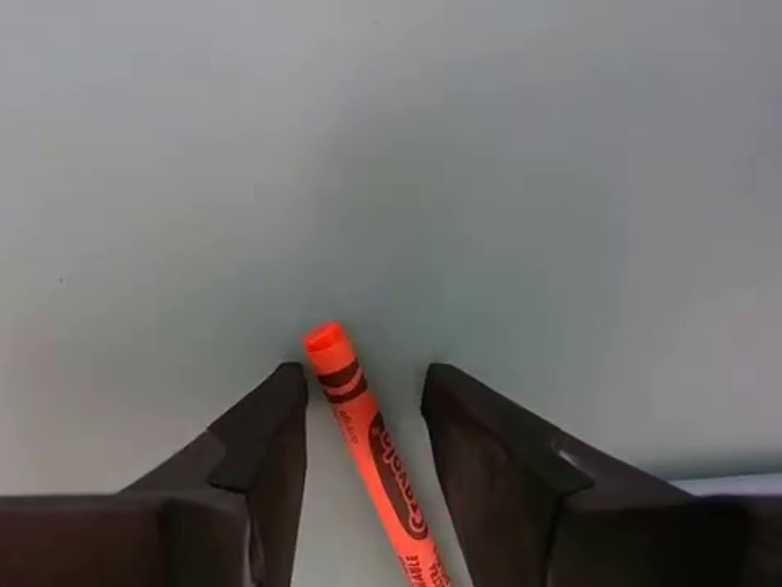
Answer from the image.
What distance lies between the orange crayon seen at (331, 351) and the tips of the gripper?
2.4 centimeters.
